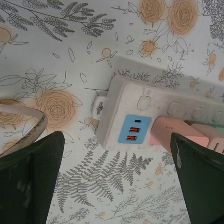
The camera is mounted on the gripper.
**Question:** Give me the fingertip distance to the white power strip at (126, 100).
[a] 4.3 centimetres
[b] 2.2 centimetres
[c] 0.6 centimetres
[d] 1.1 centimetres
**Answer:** a

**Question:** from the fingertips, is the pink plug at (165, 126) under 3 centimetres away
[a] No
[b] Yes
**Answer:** a

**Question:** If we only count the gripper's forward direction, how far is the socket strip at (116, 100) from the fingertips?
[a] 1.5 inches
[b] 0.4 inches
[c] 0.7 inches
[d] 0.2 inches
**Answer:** a

